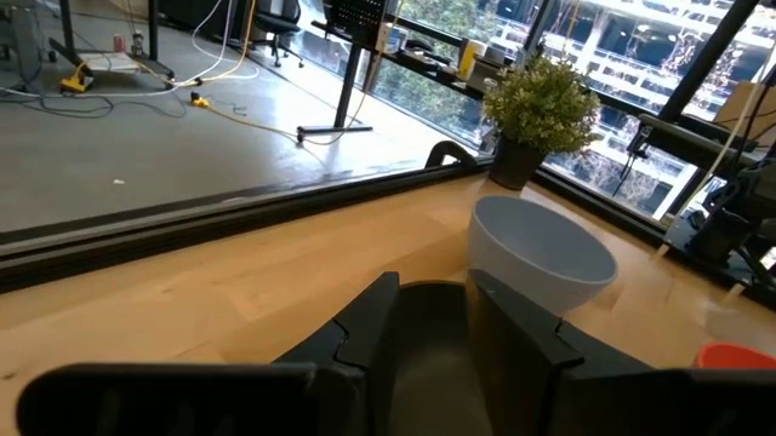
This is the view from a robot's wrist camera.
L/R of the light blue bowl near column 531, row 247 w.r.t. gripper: Right
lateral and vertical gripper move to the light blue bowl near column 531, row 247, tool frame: Right 15.6 centimeters and down 13.3 centimeters
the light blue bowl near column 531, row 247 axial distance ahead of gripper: 33.4 centimeters
